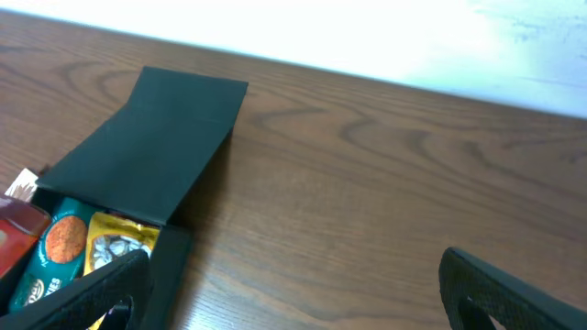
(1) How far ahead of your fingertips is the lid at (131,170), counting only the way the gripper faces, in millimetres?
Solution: approx. 283 millimetres
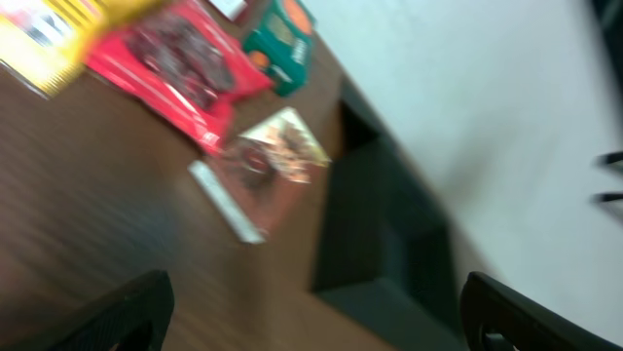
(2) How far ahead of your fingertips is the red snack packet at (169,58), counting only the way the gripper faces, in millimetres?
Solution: approx. 177 millimetres
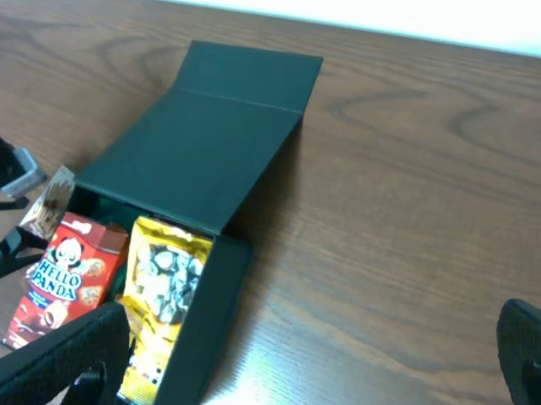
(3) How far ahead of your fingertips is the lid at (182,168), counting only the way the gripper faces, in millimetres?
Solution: approx. 313 millimetres
